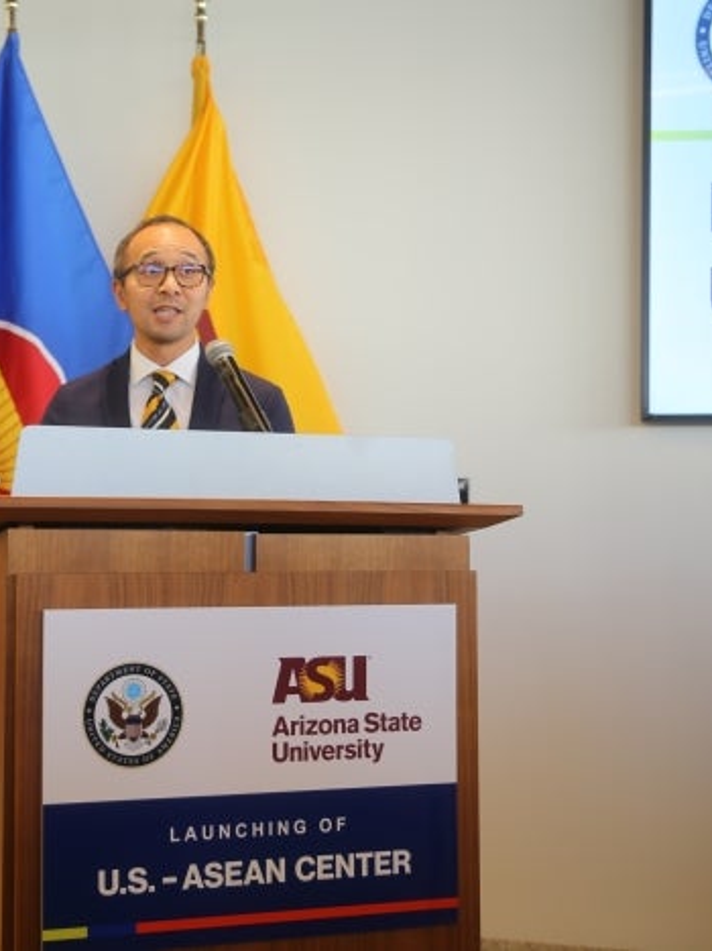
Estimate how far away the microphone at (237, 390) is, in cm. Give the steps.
Edge pixels: (213, 340), (259, 432)
Physical size parallel to the image plane: about 13.1 cm
Apparent size = sqrt((259 - 213)^2 + (432 - 340)^2) = 103 px
Focal length: about 1180 px
Depth = focal length * physical size / apparent size = 1180 * 13.1 / 103 = 150.1 cm
